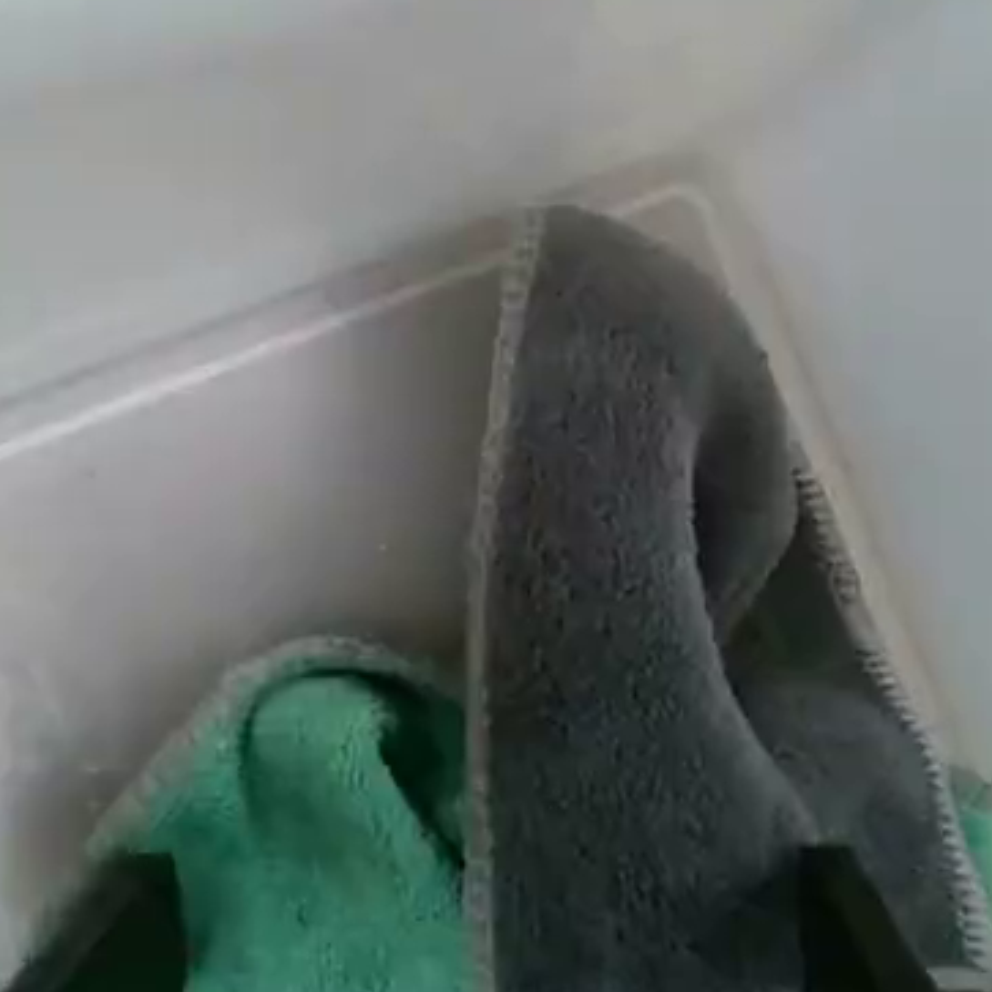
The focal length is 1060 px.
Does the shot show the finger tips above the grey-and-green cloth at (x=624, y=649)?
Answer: no
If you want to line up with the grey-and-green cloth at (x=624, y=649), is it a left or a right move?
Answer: right
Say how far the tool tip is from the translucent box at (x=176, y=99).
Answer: 4.4 inches
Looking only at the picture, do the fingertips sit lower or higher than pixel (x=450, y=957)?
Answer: higher
